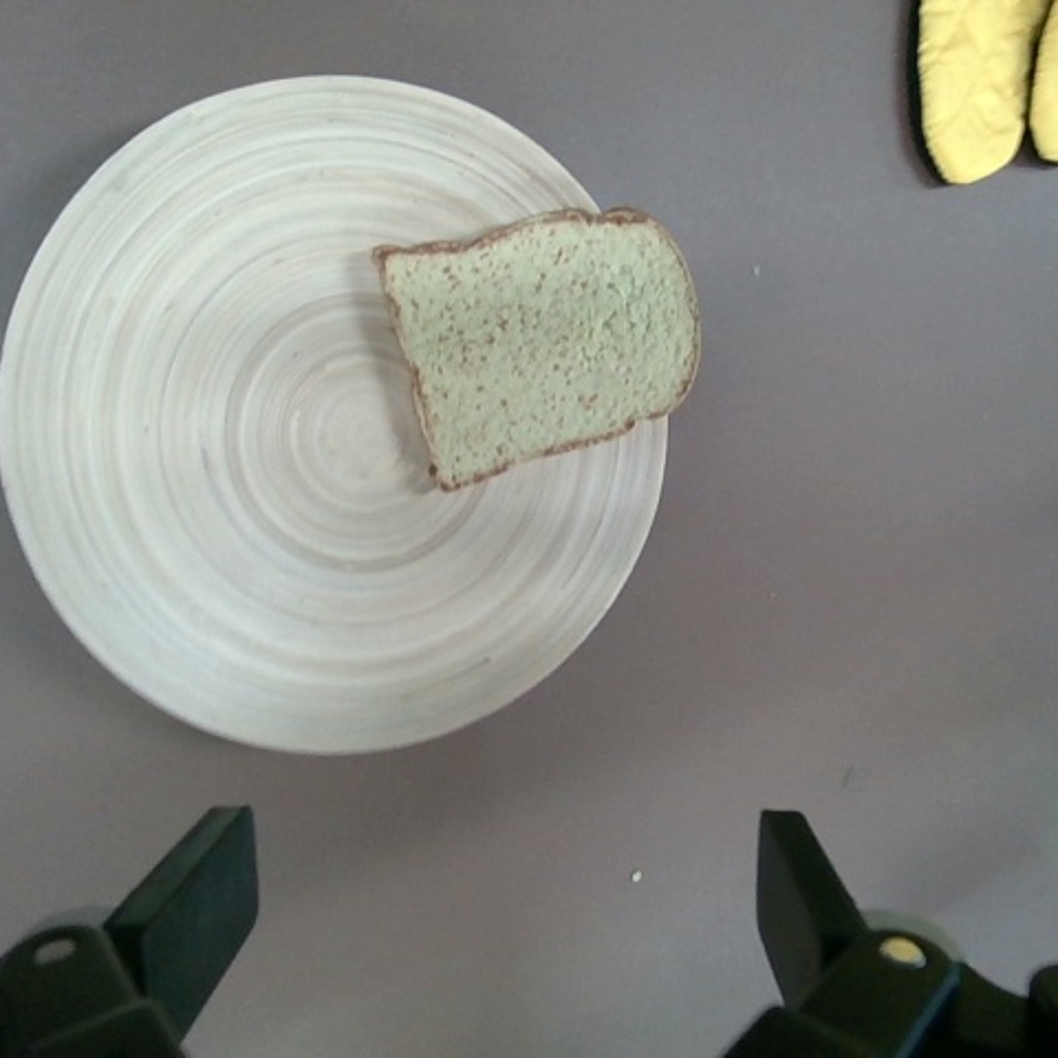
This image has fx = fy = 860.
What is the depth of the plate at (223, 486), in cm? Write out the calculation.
True size ≈ 29.6 cm
Opposite edges: (216, 97), (427, 738)
Size in pixels = √((427 − 216)² + (738 − 97)²) = 675 px
Depth = focal length × true size ÷ size in pixels = 860 × 29.6 ÷ 675 = 37.7 cm
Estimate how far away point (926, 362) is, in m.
0.587
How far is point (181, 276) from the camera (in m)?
0.351
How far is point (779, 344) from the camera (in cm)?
52.8
